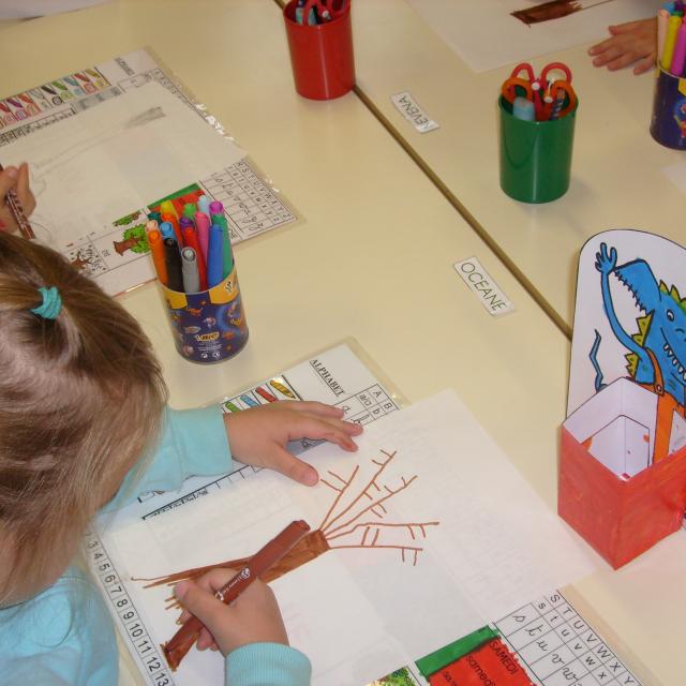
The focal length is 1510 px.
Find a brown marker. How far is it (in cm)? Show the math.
Position in the image: (236, 587)
Edge pixels: (166, 657), (303, 521)
Size in the image = sqrt((303 - 166)^2 + (657 - 521)^2) = 193 px
Actual size: about 13.7 cm
Distance from the camera = focal length * actual size / size in the image = 1510 * 13.7 / 193 = 107.2 cm
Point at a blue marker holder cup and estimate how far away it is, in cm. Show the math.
Position in the image: (208, 322)
Edge pixels: (190, 360), (234, 267)
Size in the image = sqrt((234 - 190)^2 + (360 - 267)^2) = 103 px
Actual size: about 8.2 cm
Distance from the camera = focal length * actual size / size in the image = 1510 * 8.2 / 103 = 120.2 cm
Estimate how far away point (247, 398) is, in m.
1.204
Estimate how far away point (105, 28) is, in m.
1.589
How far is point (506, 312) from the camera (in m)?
1.228
